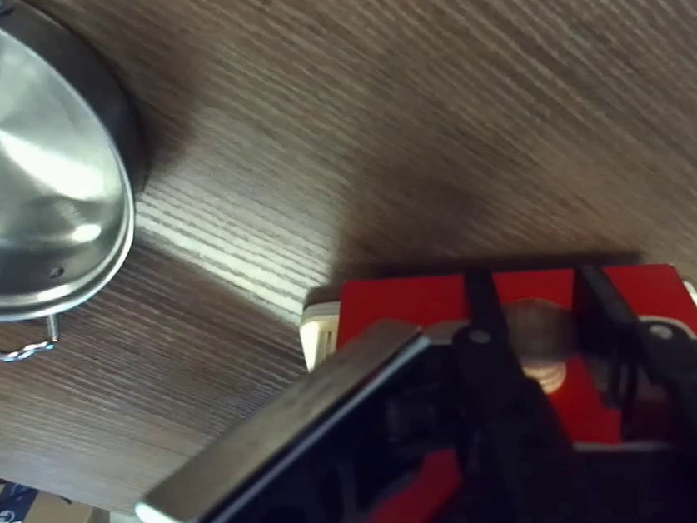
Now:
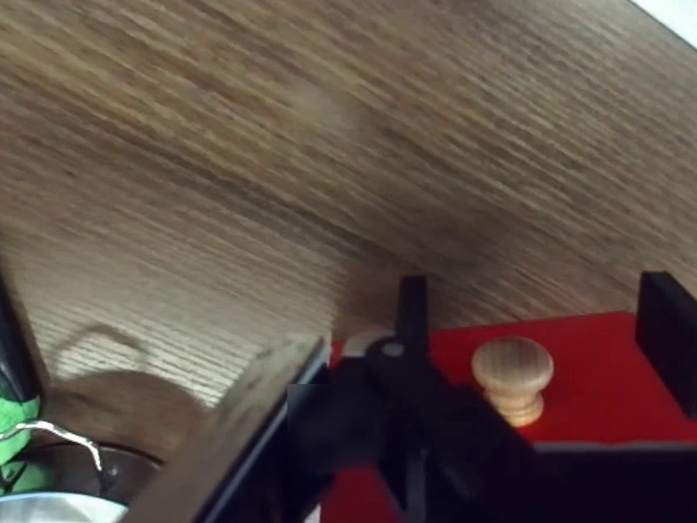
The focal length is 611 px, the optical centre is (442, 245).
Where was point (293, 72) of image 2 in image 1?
out of view
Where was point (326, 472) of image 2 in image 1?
on the gripper
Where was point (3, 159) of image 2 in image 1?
out of view
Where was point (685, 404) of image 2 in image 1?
on the gripper
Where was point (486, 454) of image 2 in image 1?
on the gripper
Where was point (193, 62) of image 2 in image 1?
out of view
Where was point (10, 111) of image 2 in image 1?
out of view
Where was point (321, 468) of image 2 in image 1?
on the gripper
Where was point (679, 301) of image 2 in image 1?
on the gripper
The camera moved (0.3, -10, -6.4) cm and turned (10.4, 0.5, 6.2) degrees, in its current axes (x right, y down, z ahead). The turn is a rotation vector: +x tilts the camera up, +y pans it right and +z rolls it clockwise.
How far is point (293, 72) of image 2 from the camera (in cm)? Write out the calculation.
Match in image 1: out of view, so can't triangulate
Estimated depth ≈ 18.8 cm
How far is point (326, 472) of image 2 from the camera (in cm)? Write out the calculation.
Match in image 1: it moves with the camera, so can't triangulate
Estimated depth ≈ 11.7 cm
